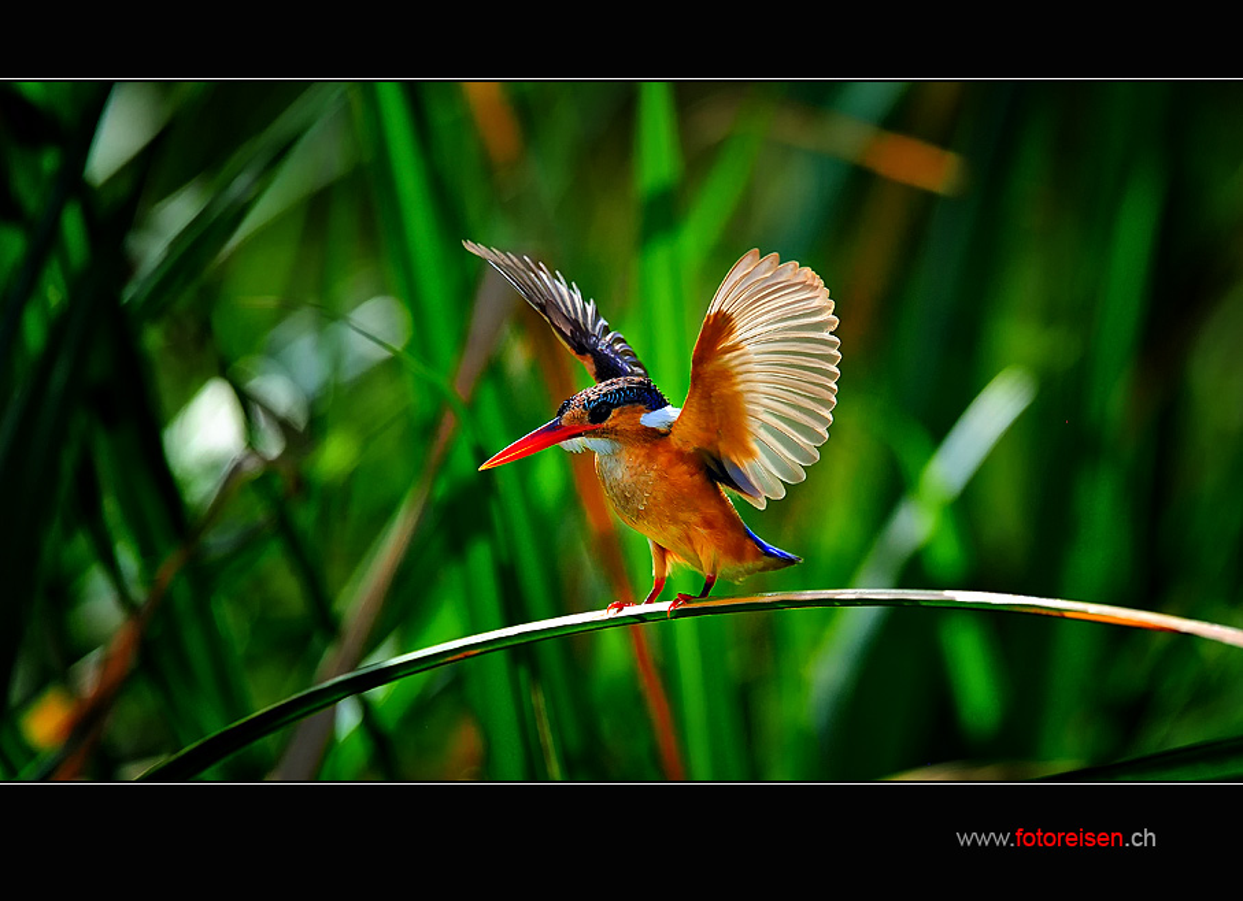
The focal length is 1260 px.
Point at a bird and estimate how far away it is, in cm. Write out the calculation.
Position in the image: (714, 418)
Opposite edges: (468, 240), (799, 560)
Apparent size = √((799 - 468)² + (560 - 240)²) = 460 px
Actual size ≈ 13.3 cm
Depth = focal length · actual size / apparent size = 1260 · 13.3 / 460 = 36.4 cm
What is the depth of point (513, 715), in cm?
44.1
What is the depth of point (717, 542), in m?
0.371
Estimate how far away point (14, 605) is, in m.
0.426
